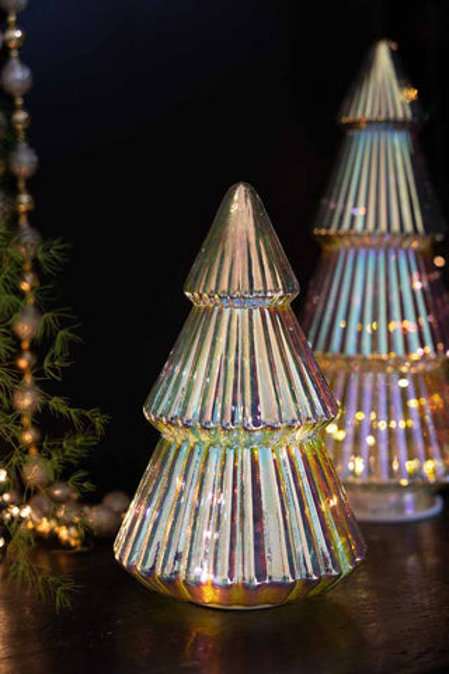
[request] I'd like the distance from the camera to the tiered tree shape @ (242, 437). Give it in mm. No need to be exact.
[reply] 828 millimetres
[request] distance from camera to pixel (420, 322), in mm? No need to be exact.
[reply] 995 millimetres
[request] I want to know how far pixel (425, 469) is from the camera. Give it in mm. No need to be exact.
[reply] 989 millimetres
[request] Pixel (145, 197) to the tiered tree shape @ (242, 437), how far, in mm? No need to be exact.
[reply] 212 millimetres
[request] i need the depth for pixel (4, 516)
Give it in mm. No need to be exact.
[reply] 880 millimetres
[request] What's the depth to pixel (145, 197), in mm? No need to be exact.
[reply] 990 millimetres
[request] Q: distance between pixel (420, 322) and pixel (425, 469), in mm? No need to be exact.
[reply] 83 millimetres
